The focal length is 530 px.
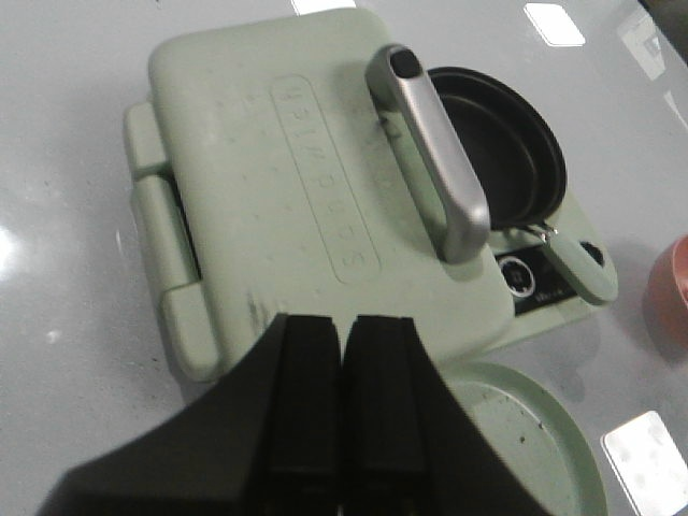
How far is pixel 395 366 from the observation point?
96 mm

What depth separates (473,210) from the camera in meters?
0.291

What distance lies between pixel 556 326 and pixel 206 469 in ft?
1.287

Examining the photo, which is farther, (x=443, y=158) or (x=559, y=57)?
(x=559, y=57)

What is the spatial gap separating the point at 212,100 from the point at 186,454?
0.289 metres

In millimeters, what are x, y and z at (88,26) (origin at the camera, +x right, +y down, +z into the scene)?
(-219, -178, 455)

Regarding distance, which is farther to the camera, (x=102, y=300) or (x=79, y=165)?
(x=79, y=165)

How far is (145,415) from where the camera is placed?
0.328 metres

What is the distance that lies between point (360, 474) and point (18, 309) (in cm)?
33.0

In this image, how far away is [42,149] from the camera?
386 mm

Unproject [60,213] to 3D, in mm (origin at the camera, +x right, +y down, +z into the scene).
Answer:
(-197, -14, 368)

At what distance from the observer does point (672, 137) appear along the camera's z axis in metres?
0.724

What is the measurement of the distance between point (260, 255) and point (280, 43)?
15.3cm

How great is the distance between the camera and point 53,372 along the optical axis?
0.321m

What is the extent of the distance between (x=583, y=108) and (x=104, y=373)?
24.51 inches

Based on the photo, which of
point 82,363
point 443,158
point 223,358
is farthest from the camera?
point 82,363

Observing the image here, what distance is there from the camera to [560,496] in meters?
0.399

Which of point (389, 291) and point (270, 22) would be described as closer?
point (389, 291)

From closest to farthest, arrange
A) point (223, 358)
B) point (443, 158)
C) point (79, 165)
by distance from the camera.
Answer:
point (223, 358) → point (443, 158) → point (79, 165)

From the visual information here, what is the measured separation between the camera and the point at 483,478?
0.070m

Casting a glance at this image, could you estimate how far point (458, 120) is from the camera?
19.23 inches

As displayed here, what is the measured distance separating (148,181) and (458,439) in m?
0.281

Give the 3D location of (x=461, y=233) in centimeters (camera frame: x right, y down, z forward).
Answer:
(6.4, 0.0, 29.0)
